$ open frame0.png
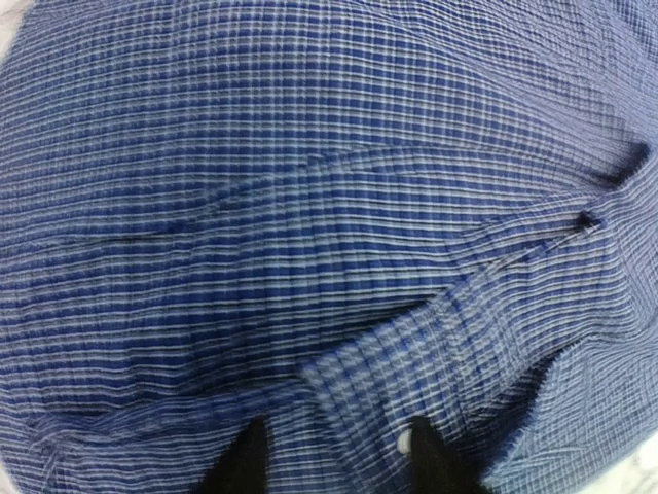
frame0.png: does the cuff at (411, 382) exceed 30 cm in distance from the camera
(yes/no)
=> No.
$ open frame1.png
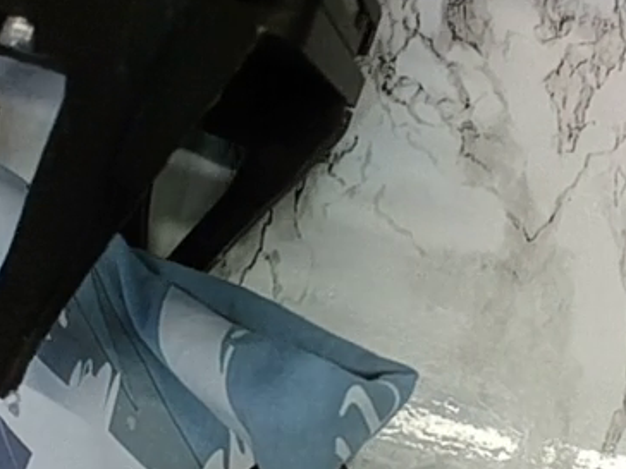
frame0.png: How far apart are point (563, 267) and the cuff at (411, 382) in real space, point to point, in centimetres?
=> 10.5 cm.
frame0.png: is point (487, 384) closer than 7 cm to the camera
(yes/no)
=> No.
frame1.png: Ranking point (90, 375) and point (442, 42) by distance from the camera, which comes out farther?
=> Point (442, 42).
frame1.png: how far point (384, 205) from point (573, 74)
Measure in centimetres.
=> 8.3 cm.
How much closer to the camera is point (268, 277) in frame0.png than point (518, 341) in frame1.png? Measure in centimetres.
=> 3.6 cm.
